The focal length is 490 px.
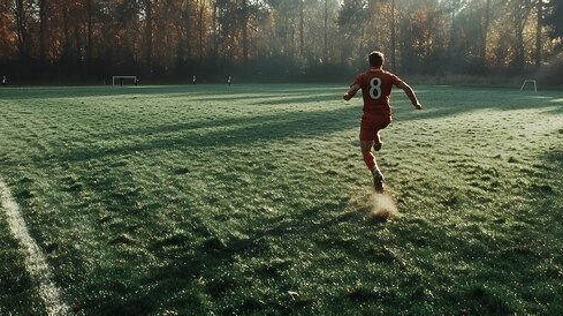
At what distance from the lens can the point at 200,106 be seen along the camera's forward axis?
2499cm

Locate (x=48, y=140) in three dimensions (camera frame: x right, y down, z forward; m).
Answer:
(-6.69, -0.51, 14.12)

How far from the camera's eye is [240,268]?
17.0ft

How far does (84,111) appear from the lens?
22658 mm

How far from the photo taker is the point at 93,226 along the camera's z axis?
6599 millimetres

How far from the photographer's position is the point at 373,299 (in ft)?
14.7

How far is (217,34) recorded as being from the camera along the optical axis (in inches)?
2747

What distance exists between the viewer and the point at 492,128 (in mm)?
16727

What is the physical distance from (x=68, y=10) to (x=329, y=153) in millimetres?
55684

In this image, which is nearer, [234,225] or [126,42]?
[234,225]

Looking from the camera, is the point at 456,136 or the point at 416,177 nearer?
the point at 416,177

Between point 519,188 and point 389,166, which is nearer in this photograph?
point 519,188

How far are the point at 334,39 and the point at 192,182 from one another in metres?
70.7

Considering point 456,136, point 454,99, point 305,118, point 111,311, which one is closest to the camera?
point 111,311

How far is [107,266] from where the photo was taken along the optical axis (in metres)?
5.24

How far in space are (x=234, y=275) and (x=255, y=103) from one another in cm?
2307

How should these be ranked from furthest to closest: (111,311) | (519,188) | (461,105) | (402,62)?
(402,62)
(461,105)
(519,188)
(111,311)

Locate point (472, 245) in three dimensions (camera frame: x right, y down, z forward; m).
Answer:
(2.25, 1.02, 5.79)

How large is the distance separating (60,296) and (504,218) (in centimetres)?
559

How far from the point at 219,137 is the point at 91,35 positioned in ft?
167

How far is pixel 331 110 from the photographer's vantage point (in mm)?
24032

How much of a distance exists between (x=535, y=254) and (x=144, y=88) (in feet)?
153

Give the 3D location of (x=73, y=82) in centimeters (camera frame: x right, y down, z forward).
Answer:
(-2339, -847, 5512)
